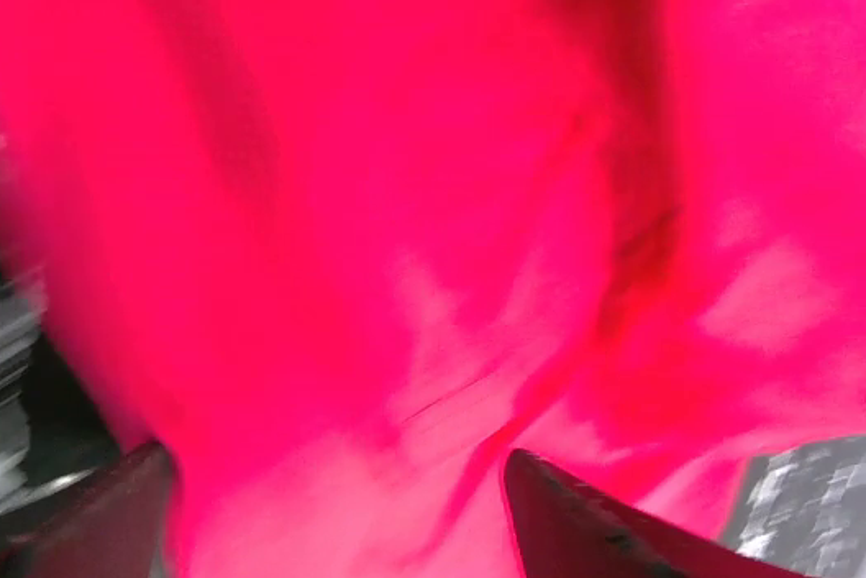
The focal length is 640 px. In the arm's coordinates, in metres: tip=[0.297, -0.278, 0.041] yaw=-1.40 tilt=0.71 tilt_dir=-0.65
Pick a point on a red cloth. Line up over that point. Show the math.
Red cloth: pixel (369, 238)
Where the gripper would land: (292, 428)
Offset right in the image ≈ 0.019 m
Offset up in the image ≈ 0.047 m
Image right, in the arm's axes = (cos(yaw), sin(yaw)) = (cos(-1.40), sin(-1.40)) = (0.170, -0.985)
Image up, in the arm's axes = (-sin(yaw), cos(yaw)) = (0.985, 0.170)
Move = offset right · image right + offset up · image up = 0.019 · (0.170, -0.985) + 0.047 · (0.985, 0.170) = (0.050, -0.011) m
Goal = tip + move = (0.297, -0.278) + (0.050, -0.011) = (0.347, -0.289) m
Length of the move = √(0.050² + (-0.011)²) = 0.051 m
Lined up already (within 0.02 m)? 0.051 ≥ 0.02, so no
